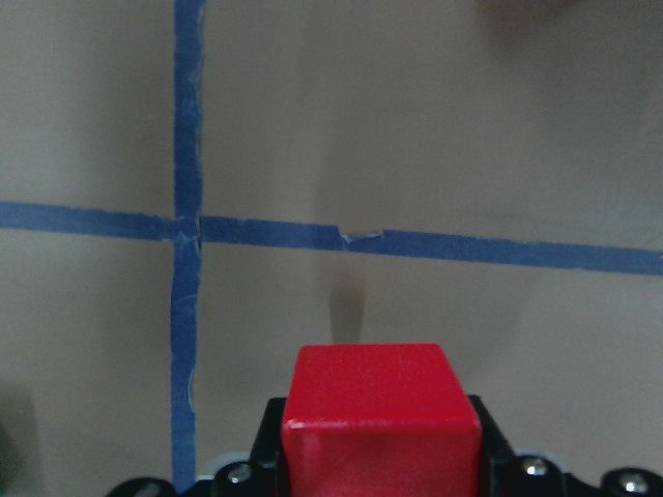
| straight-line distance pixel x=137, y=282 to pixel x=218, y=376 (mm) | 49 |
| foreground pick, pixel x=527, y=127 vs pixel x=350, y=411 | pixel x=350, y=411 |
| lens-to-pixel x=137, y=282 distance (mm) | 179 |
